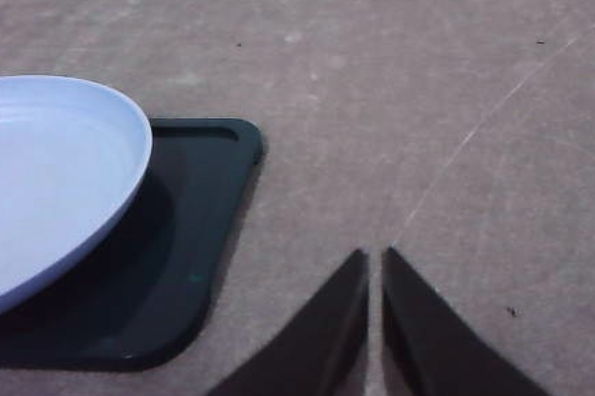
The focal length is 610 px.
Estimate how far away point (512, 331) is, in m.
0.250
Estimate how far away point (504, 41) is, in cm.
46.8
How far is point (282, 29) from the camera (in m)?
0.493
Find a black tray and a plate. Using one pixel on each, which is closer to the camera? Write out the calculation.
Black tray: pixel (125, 310), depth ≈ 25.7 cm
Plate: pixel (38, 158), depth ≈ 33.9 cm
Comparison: 25.7 < 33.9
Closer to the camera: black tray
